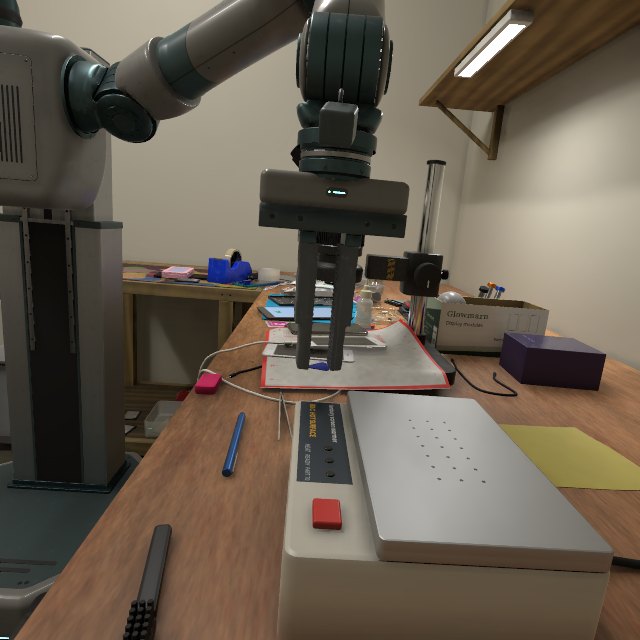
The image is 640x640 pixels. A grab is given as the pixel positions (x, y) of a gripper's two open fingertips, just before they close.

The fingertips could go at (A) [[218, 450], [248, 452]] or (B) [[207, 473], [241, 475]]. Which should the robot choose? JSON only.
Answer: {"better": "A", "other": "off_balance"}

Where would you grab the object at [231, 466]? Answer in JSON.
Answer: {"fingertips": [[219, 441], [250, 443]]}

